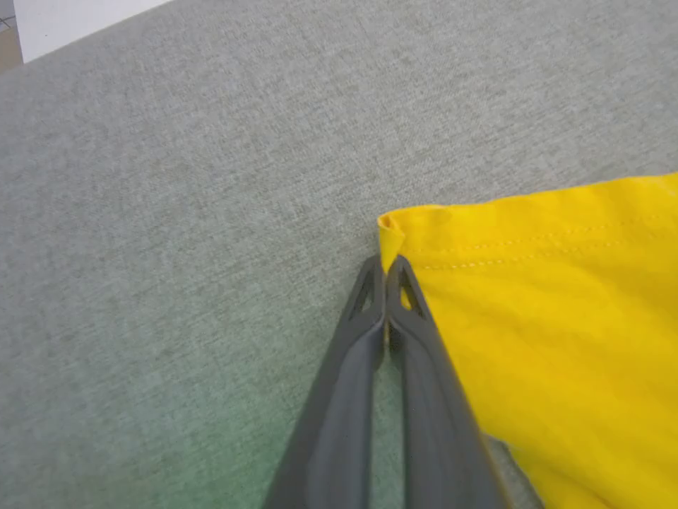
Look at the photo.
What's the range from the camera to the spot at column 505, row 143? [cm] 9.9 cm from the camera.
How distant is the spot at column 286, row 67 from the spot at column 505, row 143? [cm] About 7.6 cm.
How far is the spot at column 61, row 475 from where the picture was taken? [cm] I'd estimate 9.0 cm.
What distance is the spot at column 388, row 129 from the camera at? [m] Looks like 0.104 m.
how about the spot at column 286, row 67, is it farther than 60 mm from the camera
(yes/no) Yes
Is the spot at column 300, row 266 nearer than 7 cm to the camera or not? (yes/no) No
